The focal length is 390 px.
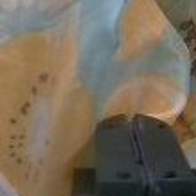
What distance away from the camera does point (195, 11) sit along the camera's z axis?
4.02 inches

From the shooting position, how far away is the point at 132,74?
98 millimetres

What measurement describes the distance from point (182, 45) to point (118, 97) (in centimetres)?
2.1

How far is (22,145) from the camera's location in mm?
95

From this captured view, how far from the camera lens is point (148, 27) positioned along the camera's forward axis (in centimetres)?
9.5

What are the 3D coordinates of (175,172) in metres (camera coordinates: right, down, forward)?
(0.015, 0.015, 0.076)

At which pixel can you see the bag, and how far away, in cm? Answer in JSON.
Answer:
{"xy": [18, 88], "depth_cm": 9.3}

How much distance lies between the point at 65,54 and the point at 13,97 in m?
0.016

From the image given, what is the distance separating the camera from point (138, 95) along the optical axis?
0.100 metres

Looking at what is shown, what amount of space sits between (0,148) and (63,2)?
0.038 m

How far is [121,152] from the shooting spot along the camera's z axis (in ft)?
0.275

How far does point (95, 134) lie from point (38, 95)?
17mm

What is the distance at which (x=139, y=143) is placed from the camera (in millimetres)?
87

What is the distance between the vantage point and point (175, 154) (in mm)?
82

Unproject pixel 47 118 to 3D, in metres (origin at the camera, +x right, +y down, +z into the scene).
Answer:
(-0.012, 0.005, 0.094)
